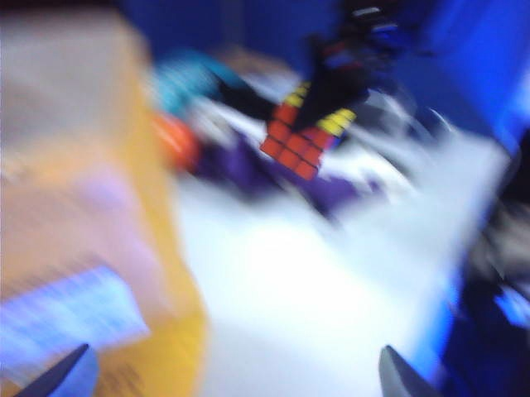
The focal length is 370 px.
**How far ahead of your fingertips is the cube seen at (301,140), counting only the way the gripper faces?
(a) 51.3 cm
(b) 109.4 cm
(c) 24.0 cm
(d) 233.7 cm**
c

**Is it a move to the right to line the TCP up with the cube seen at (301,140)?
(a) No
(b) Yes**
b

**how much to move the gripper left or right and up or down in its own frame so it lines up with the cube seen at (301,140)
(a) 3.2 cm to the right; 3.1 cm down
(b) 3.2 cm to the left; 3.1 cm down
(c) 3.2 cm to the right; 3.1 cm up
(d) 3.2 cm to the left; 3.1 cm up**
a

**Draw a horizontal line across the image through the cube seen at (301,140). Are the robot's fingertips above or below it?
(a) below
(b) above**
a

